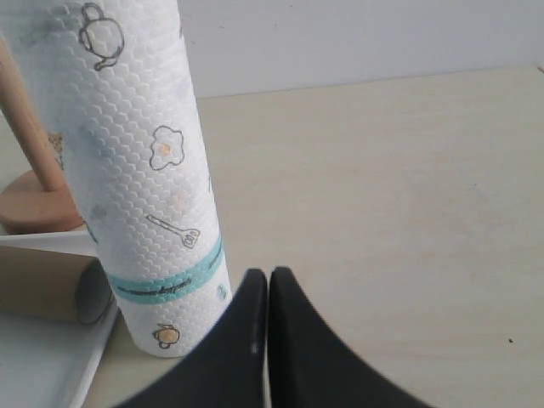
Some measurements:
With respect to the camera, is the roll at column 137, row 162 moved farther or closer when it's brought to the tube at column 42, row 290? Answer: farther
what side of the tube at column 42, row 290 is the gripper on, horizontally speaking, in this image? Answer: right
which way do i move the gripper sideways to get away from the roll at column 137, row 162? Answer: right
